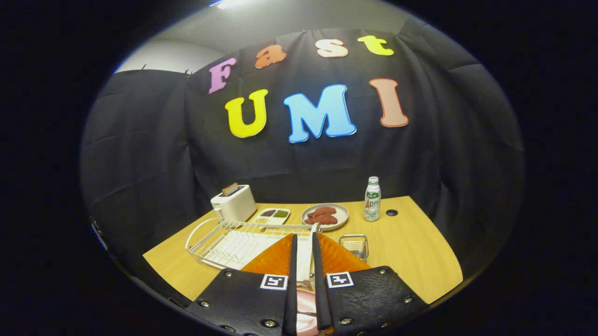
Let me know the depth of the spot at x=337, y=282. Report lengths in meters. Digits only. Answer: 0.060
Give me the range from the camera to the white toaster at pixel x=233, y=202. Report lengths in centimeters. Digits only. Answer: 60.2
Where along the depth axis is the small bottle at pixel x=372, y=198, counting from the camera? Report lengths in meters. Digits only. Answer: 0.499
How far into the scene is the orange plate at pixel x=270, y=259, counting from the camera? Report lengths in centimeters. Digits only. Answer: 9.3
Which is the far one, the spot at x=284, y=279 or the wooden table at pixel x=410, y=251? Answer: wooden table at pixel x=410, y=251
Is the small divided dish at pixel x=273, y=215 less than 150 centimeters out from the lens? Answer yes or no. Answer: yes
